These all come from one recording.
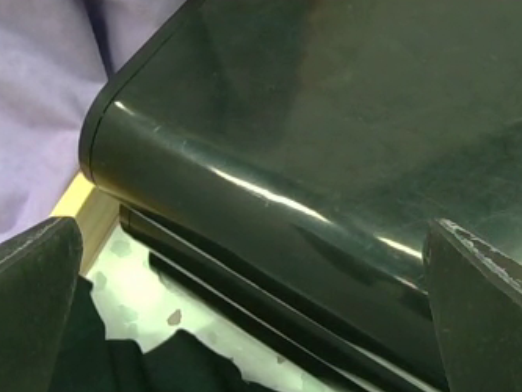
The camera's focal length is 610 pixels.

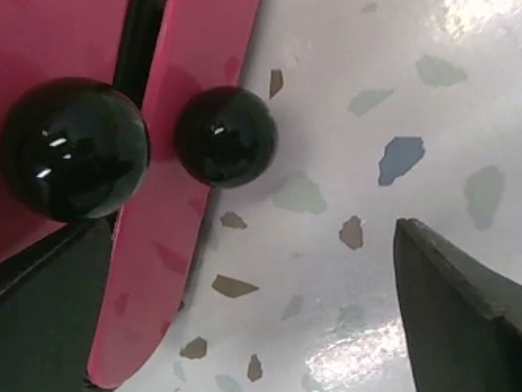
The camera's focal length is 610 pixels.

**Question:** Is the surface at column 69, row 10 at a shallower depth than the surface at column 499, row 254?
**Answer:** yep

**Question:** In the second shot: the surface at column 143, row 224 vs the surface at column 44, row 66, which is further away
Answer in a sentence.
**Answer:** From the camera's viewpoint, the farther of the surface at column 143, row 224 and the surface at column 44, row 66 is the surface at column 143, row 224.

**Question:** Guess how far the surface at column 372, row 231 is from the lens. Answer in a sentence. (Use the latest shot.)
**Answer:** Looking through the camera, the surface at column 372, row 231 is about 0.204 metres away.

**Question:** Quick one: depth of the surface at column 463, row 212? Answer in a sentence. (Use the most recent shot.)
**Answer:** The surface at column 463, row 212 is at a depth of 0.191 metres.

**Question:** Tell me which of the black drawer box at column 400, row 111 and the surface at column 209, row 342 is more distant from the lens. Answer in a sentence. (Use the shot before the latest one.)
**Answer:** Of the black drawer box at column 400, row 111 and the surface at column 209, row 342, the one farther from the camera is the surface at column 209, row 342.

